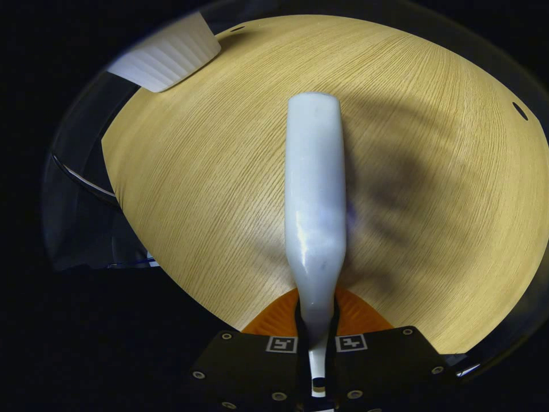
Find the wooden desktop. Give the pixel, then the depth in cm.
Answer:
[446, 229], 11.1 cm

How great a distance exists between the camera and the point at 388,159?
0.131 metres

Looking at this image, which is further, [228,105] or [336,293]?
[228,105]

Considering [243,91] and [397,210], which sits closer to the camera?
[397,210]

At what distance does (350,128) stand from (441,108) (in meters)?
0.113

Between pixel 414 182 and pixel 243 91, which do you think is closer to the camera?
pixel 414 182

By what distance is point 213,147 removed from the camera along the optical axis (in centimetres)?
17.9

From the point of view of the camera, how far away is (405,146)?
126 mm

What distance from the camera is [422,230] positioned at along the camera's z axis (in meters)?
0.119

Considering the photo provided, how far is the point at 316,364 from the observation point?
8.5 cm

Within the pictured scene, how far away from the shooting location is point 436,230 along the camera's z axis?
11.4cm

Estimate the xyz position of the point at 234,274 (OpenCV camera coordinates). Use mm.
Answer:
(-41, 72, 167)

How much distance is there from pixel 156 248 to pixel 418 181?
29.9 cm

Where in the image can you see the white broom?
[314,194]

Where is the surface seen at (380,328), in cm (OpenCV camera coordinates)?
(5.3, 7.2, 6.6)

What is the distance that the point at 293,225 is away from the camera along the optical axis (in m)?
0.098

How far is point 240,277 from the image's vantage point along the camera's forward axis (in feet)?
0.542

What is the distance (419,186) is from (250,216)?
0.484 ft
